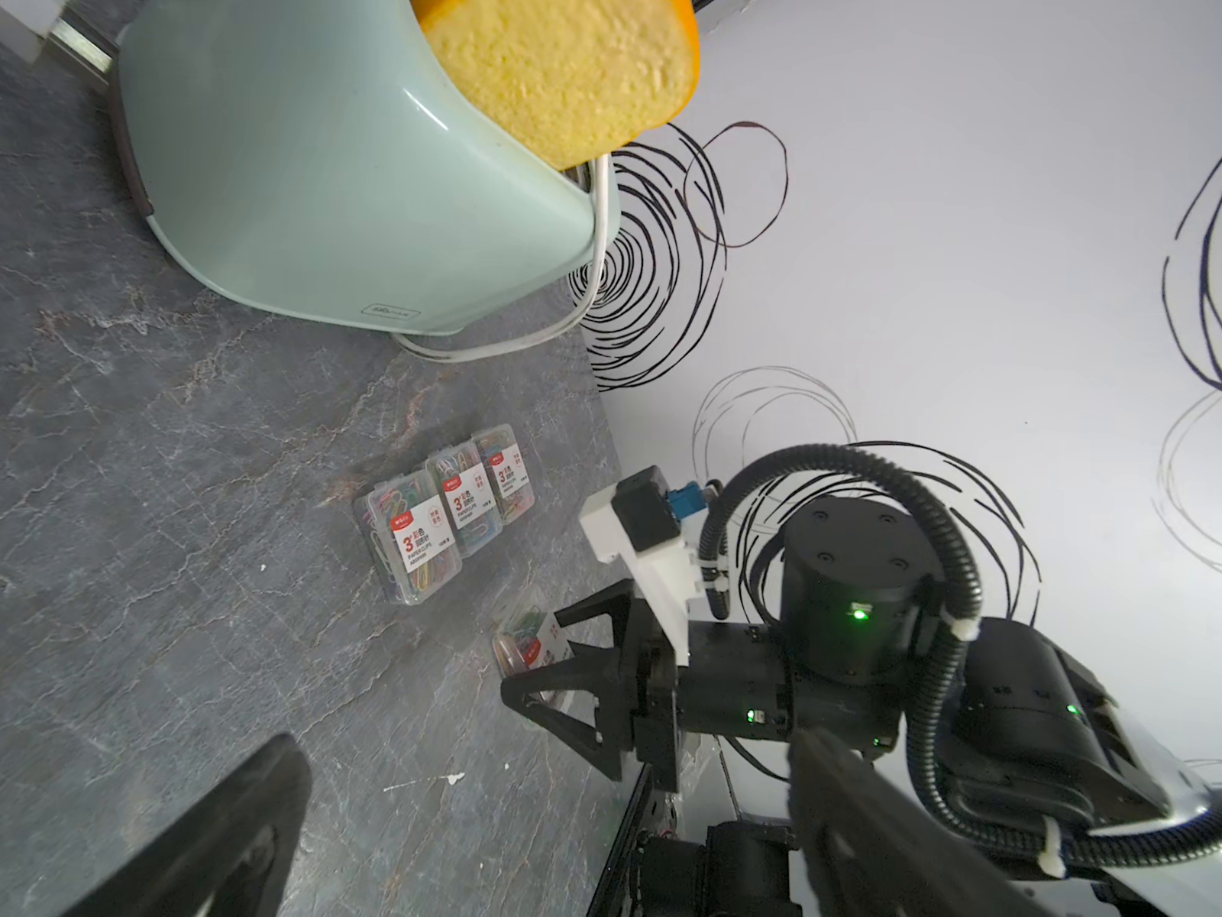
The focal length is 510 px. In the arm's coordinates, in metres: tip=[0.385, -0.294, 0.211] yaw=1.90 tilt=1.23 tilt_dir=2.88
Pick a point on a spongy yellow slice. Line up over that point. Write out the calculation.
Spongy yellow slice: at (580, 71)
Spot straight below the gripper: (103, 735)
Error right in the image ≈ 0.022 m
Error up in the image ≈ 0.223 m
Image right, in the arm's axes = (cos(yaw), sin(yaw)) = (cos(1.90), sin(1.90)) = (-0.323, 0.946)
Image up, in the arm's axes = (-sin(yaw), cos(yaw)) = (-0.946, -0.323)
Move = error right · image right + error up · image up = 0.022 · (-0.323, 0.946) + 0.223 · (-0.946, -0.323) = (-0.218, -0.051) m
Target = tip + move = (0.385, -0.294) + (-0.218, -0.051) = (0.167, -0.345) m
Distance to move = √((-0.218)² + (-0.051)²) = 0.224 m
Lined up to begin with (within 0.02 m)? 0.224 ≥ 0.02, so no
